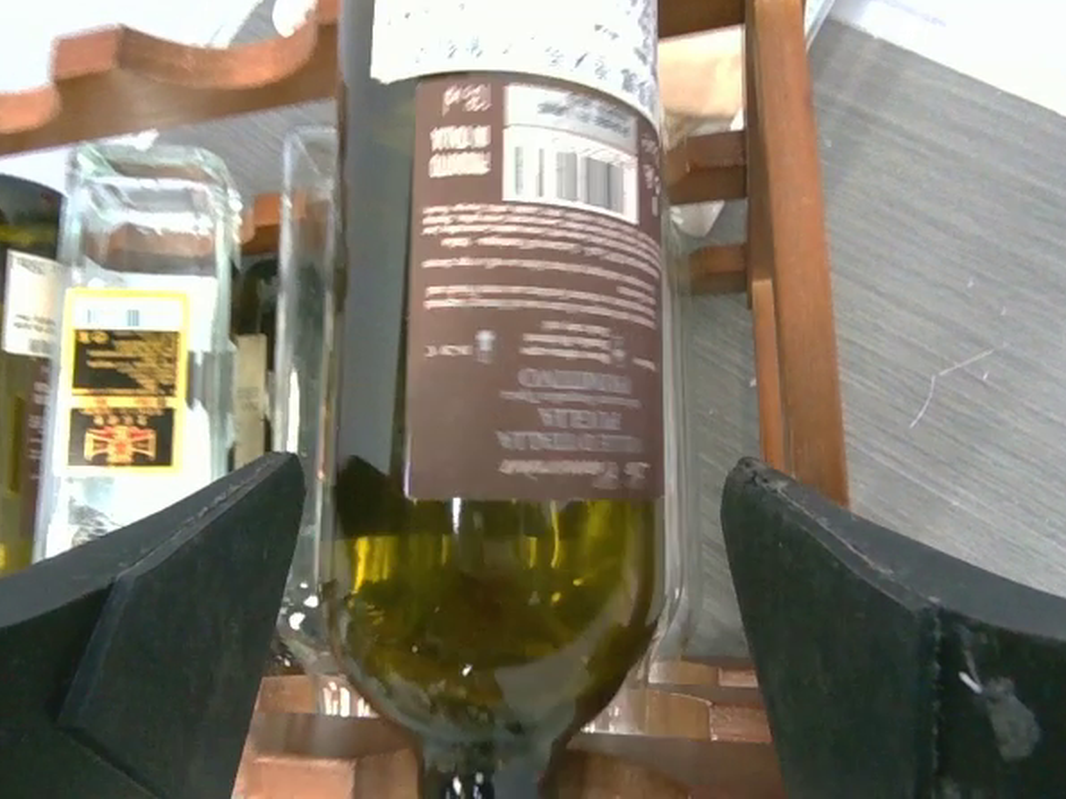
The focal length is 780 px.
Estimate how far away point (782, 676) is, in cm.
11.6
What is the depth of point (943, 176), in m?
0.419
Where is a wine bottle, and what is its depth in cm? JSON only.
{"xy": [142, 400], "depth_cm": 29.6}
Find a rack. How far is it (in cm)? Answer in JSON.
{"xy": [137, 83], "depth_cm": 24.5}
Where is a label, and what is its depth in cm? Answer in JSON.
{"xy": [533, 395], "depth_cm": 13.4}
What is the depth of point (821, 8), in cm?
38.5
